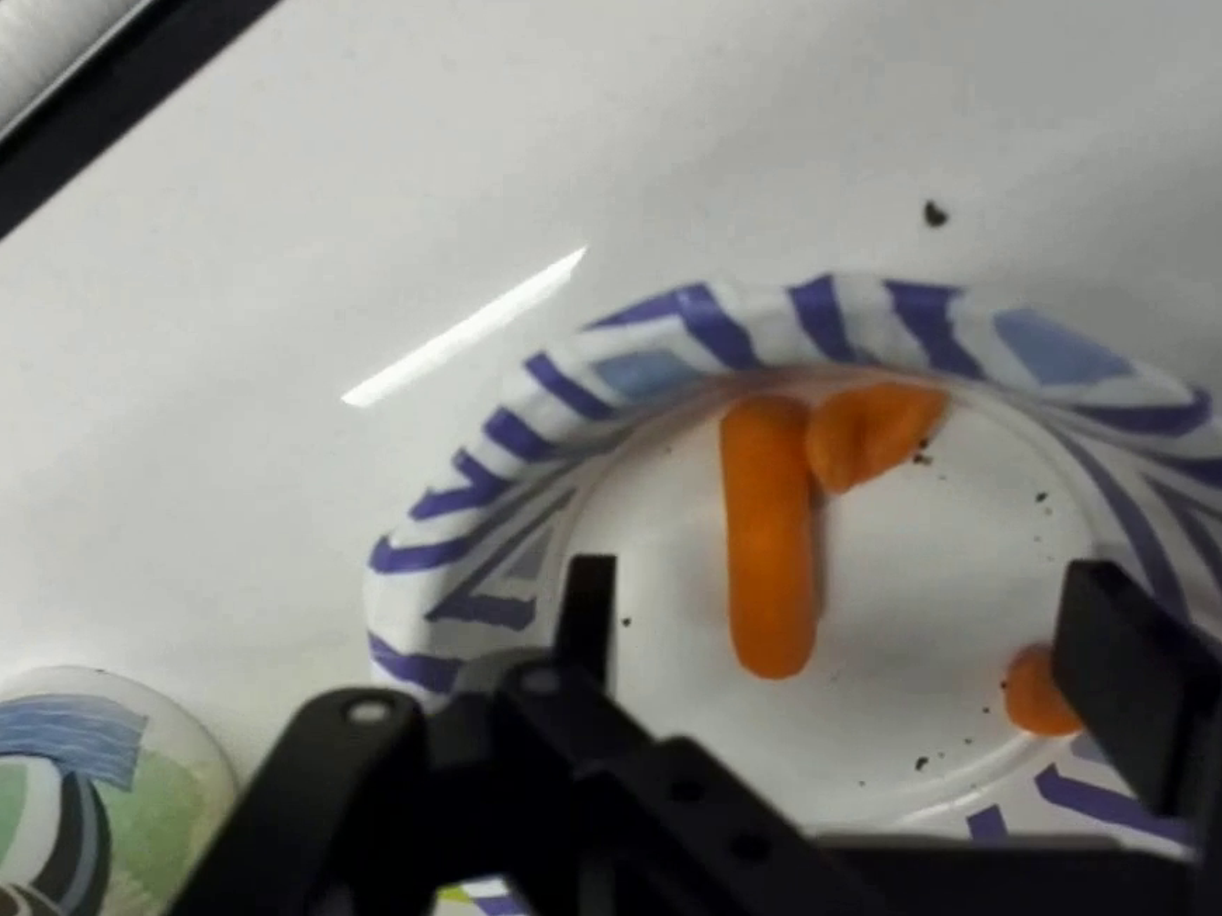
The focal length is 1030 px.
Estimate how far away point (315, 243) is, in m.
0.168
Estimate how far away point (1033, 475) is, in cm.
17.1
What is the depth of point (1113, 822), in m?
0.183
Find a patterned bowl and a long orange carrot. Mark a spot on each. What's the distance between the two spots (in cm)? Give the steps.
Patterned bowl: pixel (565, 453), depth ~ 14.8 cm
Long orange carrot: pixel (766, 420), depth ~ 16.5 cm
Gap in the image plane ~ 3.1 cm
Depth gap = 16.5 - 14.8 = 1.7 cm
Distance = sqrt(gap in the image plane**2 + depth gap**2) = sqrt(3.1**2 + 1.7**2) = 3.5 cm
